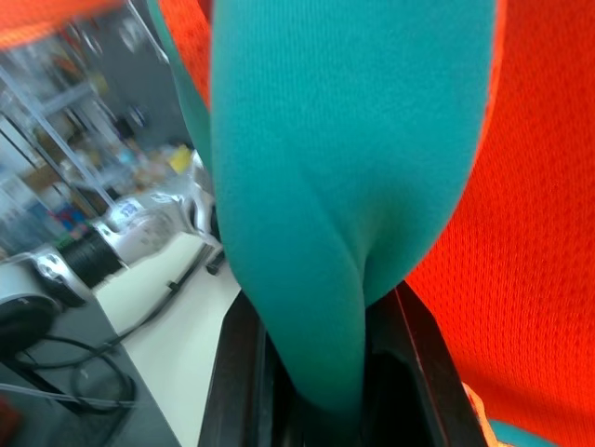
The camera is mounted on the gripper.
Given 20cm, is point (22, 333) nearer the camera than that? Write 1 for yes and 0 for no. 0
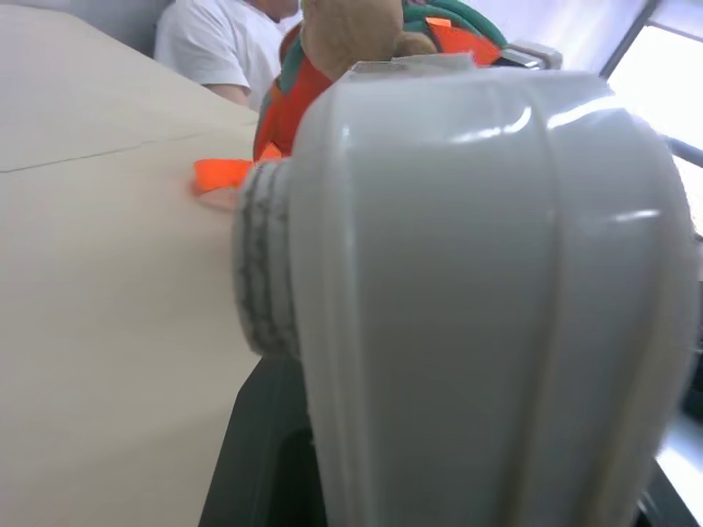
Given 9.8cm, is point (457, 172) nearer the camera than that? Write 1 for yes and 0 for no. 1
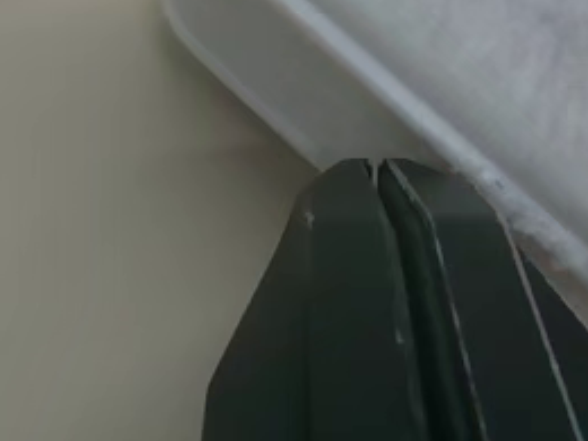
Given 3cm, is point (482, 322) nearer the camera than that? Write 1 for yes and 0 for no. 0
